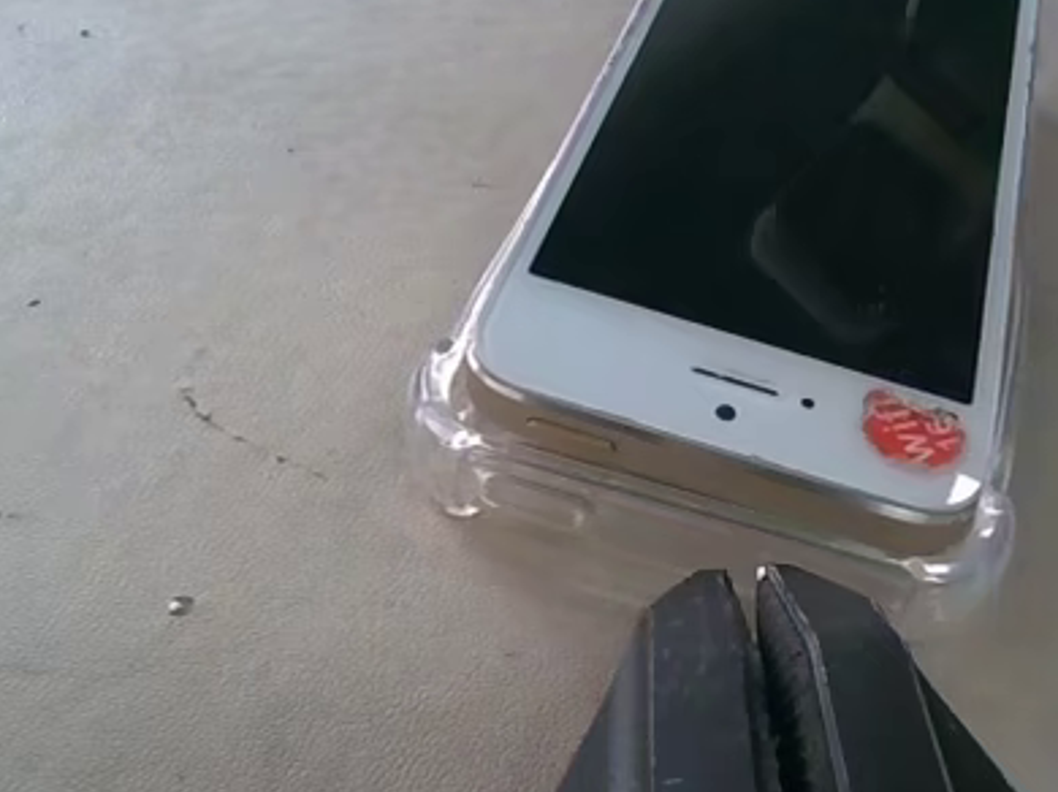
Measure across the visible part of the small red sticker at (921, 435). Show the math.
True size ≈ 1.1 cm
Opposite edges: (863, 416), (961, 449)
Size in the image = sqrt((961 - 863)^2 + (449 - 416)^2) = 103 px
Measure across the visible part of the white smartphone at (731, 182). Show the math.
True size ≈ 5.7 cm
Opposite edges: (568, 136), (1013, 264)
Size in the image = sqrt((1013 - 568)^2 + (264 - 136)^2) = 463 px
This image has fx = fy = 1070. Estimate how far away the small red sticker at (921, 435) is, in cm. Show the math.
Distance from the camera = focal length * true size / size in the image = 1070 * 1.1 / 103 = 11.4 cm
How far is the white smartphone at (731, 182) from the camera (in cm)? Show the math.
Distance from the camera = focal length * true size / size in the image = 1070 * 5.7 / 463 = 13.2 cm
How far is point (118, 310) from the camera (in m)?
0.123
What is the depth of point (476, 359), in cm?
10.5
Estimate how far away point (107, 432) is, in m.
0.112
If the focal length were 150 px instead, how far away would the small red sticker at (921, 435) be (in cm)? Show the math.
Distance from the camera = focal length * true size / size in the image = 150 * 1.1 / 103 = 1.6 cm
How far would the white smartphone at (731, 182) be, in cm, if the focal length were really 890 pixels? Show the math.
Distance from the camera = focal length * true size / size in the image = 890 * 5.7 / 463 = 11.0 cm
